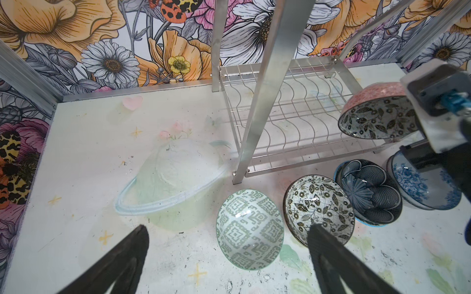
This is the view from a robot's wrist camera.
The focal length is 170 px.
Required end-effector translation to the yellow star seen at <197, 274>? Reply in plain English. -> Estimate: 56 mm to the left, 245 mm down and 105 mm forward.
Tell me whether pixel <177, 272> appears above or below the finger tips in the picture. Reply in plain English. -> Pixel <177, 272> appears below the finger tips in the picture.
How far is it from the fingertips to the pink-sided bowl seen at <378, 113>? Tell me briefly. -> Approximately 358 mm.
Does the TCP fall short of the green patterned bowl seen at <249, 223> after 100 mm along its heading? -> Yep
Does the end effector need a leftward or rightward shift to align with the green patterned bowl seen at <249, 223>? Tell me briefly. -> Easy: right.
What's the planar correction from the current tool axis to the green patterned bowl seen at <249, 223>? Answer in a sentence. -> In the gripper's own frame, pointing the fingers straight at the green patterned bowl seen at <249, 223> calls for a shift of 42 mm to the right and 198 mm down.
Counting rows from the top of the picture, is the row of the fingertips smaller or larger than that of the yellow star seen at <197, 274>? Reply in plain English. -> The row number is smaller for the fingertips.
